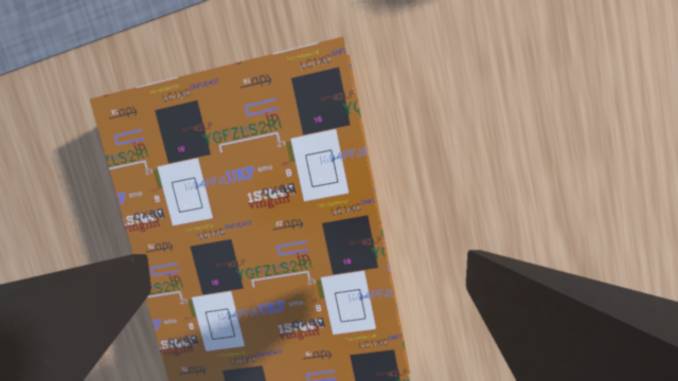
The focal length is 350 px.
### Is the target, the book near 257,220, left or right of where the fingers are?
Left

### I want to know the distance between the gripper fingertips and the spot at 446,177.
4.0 inches

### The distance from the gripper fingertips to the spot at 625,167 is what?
6.6 inches

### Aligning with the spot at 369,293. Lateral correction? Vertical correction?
1.0 inches to the right, then 1.2 inches down

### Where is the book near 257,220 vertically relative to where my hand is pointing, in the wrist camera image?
0.1 inches up

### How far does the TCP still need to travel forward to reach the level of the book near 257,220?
2.0 inches

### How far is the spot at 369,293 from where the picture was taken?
6.5 inches

